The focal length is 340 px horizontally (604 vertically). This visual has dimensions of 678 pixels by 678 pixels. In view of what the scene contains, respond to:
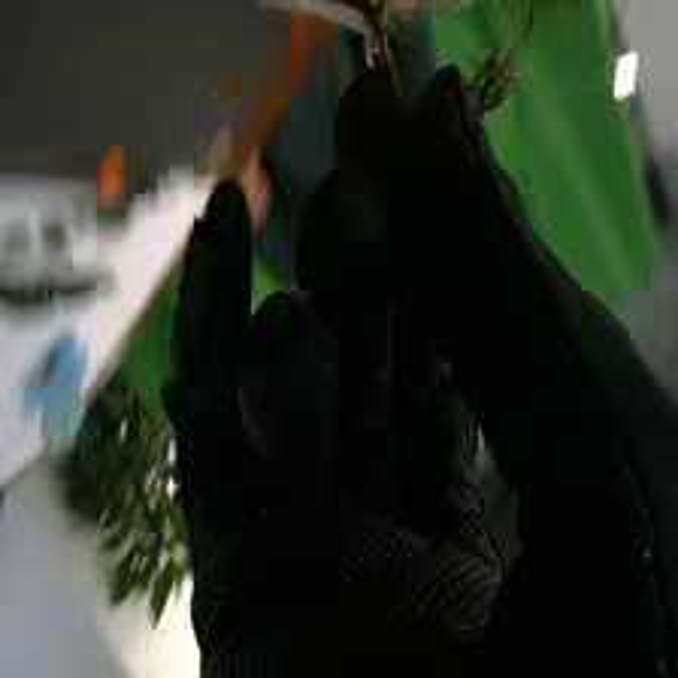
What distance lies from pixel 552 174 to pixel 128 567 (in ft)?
9.190

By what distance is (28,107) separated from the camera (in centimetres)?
12.6

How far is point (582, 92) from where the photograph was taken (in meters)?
1.199

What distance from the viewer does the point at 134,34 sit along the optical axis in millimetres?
146

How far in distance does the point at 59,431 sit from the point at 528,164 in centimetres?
137.1

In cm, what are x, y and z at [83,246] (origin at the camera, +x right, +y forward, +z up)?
(-16.8, 21.9, 3.3)

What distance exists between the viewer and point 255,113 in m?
0.334

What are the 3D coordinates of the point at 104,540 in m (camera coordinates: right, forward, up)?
(-1.618, 2.304, -0.778)

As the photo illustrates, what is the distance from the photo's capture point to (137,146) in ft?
0.658

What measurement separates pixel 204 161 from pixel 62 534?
8.542 feet

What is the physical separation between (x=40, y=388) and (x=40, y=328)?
0.117 feet

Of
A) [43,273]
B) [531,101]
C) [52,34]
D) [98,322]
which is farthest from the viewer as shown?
[531,101]

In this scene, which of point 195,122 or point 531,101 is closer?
point 195,122

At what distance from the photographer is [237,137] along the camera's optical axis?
1.088 ft

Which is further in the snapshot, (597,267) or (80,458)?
(80,458)

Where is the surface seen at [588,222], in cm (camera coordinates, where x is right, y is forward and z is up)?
(90.8, 125.0, 23.8)

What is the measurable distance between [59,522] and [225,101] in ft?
8.734

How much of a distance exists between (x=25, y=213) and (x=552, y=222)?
143.9cm

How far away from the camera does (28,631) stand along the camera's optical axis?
6.700 ft

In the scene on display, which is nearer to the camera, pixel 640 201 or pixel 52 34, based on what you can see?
pixel 52 34

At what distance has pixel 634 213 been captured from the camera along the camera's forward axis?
4.095ft

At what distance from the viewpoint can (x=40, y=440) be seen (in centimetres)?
37.1

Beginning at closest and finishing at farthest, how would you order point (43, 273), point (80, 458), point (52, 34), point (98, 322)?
1. point (52, 34)
2. point (43, 273)
3. point (98, 322)
4. point (80, 458)
